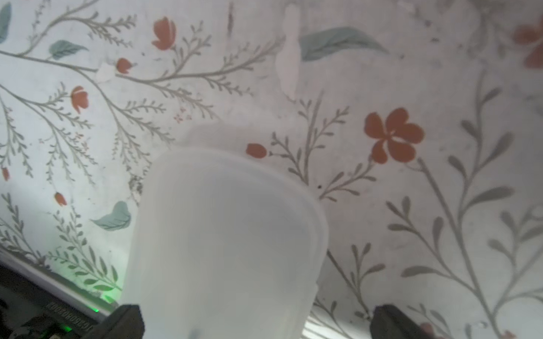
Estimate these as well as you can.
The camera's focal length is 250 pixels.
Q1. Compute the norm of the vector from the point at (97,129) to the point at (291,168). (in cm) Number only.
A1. 10.0

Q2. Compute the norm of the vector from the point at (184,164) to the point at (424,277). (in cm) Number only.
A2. 10.8

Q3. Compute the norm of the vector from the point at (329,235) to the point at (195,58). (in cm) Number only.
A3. 8.8

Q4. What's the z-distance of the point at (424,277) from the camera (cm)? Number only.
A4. 9.8

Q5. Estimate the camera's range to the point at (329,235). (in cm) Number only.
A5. 10.4

